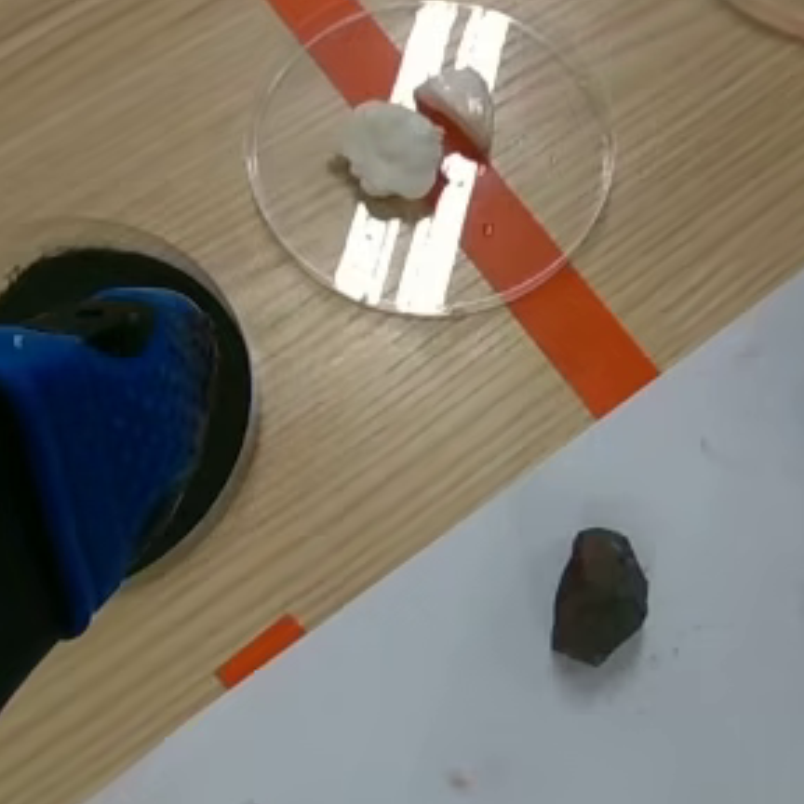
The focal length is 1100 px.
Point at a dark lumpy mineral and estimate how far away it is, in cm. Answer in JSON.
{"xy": [598, 604], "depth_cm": 22.7}
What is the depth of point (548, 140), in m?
0.283
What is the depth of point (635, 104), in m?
0.289
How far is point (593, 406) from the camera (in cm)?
26.0
